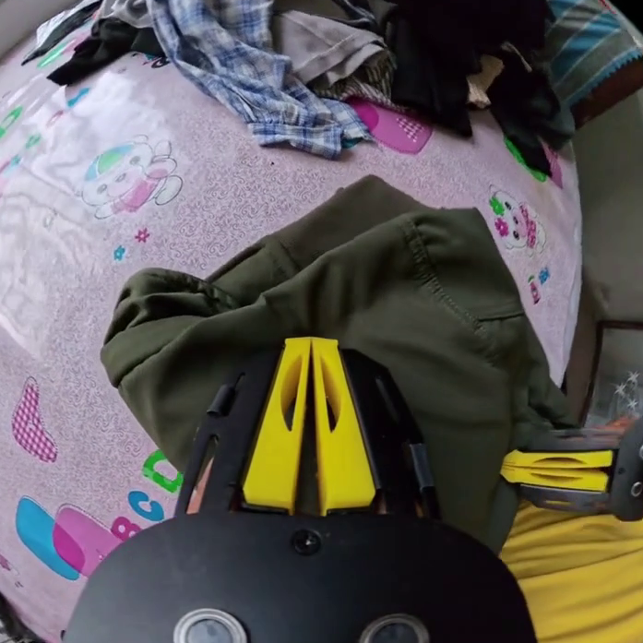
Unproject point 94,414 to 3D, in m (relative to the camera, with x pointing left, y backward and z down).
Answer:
(0.254, -0.207, 0.099)

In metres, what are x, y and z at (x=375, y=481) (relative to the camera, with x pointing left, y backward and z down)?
(-0.016, -0.063, 0.044)

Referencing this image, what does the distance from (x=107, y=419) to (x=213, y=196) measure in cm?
28.2

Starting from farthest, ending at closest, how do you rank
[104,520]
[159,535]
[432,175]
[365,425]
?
1. [432,175]
2. [104,520]
3. [365,425]
4. [159,535]

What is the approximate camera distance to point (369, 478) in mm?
63

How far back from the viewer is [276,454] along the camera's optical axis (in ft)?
0.224

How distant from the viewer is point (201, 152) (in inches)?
10.55

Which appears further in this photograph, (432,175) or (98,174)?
(432,175)

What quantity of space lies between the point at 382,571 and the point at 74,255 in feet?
1.263

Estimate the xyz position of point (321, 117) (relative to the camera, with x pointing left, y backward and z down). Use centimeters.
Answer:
(-0.6, -27.9, -26.3)

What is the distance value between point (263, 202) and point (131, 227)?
6.19 inches

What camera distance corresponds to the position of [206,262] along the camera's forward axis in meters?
0.256

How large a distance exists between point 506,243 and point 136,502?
25.03 inches

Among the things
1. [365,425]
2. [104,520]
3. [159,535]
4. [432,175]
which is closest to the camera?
[159,535]

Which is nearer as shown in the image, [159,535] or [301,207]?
[159,535]

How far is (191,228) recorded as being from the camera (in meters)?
0.256

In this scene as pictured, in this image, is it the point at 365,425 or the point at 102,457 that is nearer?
the point at 365,425

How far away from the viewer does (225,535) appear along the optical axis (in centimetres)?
4.1

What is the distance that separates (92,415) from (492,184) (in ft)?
2.228

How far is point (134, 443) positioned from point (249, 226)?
10.75 inches

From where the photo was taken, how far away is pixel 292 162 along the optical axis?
29.2cm

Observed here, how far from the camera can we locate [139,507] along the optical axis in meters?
0.205

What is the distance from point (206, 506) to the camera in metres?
0.051
